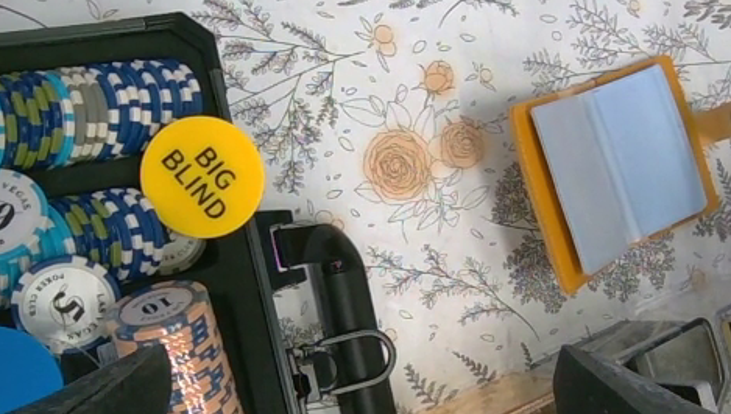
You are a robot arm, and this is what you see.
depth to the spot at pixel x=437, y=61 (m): 0.39
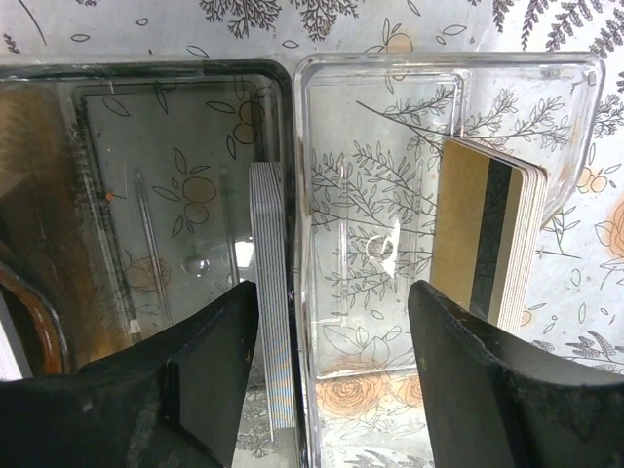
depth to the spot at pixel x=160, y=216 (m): 0.17
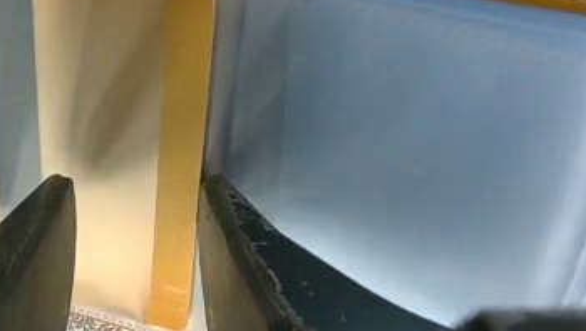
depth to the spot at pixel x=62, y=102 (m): 0.14
